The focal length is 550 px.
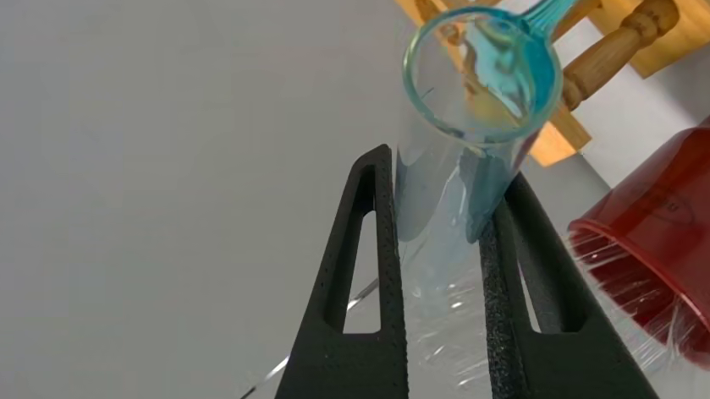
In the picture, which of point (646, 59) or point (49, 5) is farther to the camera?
point (49, 5)

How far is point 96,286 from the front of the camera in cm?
41.8

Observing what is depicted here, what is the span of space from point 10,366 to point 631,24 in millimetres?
458

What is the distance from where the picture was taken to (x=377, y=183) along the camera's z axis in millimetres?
119

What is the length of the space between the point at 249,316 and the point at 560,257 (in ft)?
1.152

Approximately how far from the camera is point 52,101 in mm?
422

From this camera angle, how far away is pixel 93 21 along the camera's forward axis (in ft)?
1.393

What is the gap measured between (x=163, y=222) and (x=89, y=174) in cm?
6.7

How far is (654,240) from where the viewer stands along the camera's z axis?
19.3 centimetres

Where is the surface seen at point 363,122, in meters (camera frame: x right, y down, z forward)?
(0.007, -0.059, 0.418)

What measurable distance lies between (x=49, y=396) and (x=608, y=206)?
0.407 metres

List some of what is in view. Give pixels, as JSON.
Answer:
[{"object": "tube", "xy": [437, 238]}]

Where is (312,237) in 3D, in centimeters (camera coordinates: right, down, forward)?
(-3.1, 2.8, 41.6)

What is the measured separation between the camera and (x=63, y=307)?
16.43 inches

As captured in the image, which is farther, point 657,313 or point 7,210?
point 7,210

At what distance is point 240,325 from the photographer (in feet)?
1.361

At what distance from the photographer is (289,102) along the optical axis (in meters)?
0.421

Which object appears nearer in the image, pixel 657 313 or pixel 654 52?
pixel 654 52
